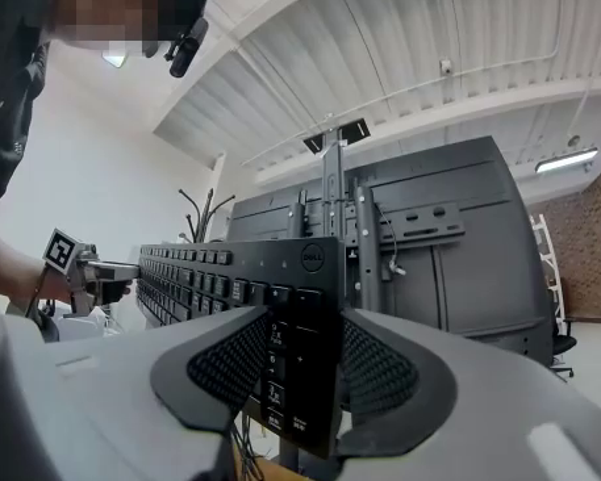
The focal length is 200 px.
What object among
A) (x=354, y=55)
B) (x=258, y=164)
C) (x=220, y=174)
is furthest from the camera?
(x=258, y=164)

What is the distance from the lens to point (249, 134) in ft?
6.81

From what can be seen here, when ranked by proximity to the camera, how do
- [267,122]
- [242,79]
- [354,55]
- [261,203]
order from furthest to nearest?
[267,122], [242,79], [354,55], [261,203]

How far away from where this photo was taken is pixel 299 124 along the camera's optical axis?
1886mm

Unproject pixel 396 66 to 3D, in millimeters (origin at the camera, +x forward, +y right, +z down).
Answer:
(1158, 790, -1422)

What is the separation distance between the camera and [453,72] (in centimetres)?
107.4

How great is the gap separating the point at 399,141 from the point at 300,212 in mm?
2099

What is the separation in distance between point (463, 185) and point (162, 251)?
0.68m

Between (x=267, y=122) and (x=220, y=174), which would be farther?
(x=220, y=174)

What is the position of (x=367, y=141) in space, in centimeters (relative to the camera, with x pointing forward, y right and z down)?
(183.0, 69.9, -102.7)

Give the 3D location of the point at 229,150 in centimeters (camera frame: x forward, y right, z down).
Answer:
(233.7, -93.8, -115.6)

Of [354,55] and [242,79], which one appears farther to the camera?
[242,79]

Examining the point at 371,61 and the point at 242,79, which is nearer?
the point at 371,61

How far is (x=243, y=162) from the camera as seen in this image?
253.9 cm

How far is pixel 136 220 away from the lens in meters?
1.59

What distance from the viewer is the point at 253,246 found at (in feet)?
0.38

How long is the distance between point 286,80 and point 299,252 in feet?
6.30

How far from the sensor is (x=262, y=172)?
272.2cm

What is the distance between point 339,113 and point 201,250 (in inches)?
82.17

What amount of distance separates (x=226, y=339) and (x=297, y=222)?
0.51 meters

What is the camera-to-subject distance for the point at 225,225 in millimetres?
2221

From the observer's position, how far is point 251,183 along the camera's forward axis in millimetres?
2677

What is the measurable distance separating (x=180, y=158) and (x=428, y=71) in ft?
8.95
